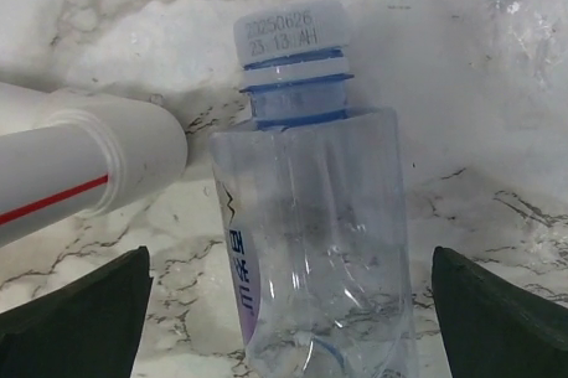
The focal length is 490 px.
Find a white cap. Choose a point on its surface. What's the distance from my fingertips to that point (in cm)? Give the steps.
Where the fingertips would meet: pixel (289, 261), depth ≈ 14.9 cm
White cap: pixel (311, 26), depth ≈ 12.6 cm
Ahead = object depth − fingertip depth = 12.6 − 14.9 = -2.3 cm
Right of the fingertips ≈ 0.7 cm
Down from the fingertips ≈ -6.4 cm
Total distance = √(ahead² + right² + down²) = √((-2.3)² + 0.7² + (-6.4)²) = 6.8 cm
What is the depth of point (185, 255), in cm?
20.0
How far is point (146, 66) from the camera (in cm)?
18.3
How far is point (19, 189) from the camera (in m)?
0.108
